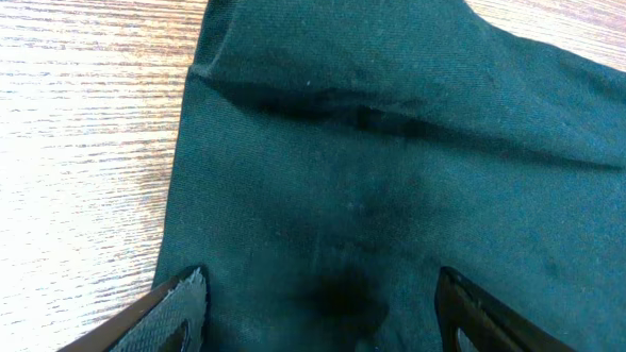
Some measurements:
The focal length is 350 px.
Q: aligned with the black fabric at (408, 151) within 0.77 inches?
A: no
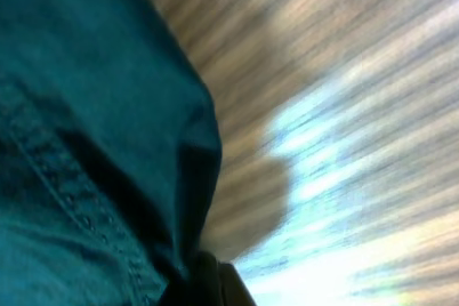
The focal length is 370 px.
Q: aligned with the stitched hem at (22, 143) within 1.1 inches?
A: no
